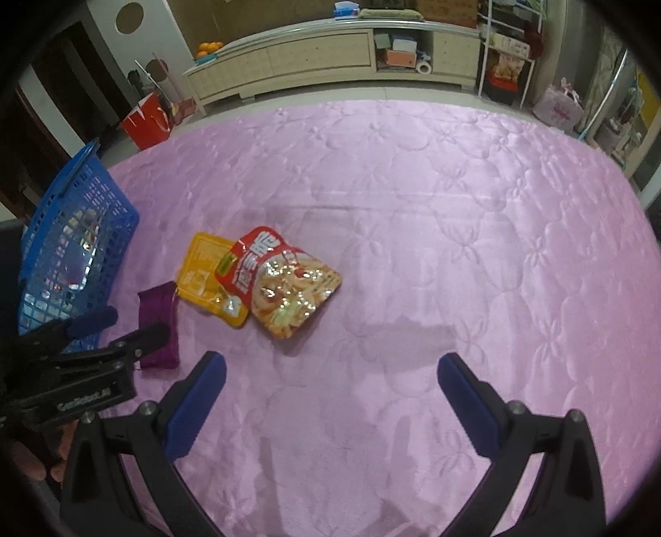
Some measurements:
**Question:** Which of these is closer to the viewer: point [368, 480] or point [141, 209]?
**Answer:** Point [368, 480]

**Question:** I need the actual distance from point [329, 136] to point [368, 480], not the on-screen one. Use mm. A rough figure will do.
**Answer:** 301 mm

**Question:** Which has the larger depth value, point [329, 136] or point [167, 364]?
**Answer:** Point [329, 136]

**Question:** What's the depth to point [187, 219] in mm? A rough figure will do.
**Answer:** 223 mm

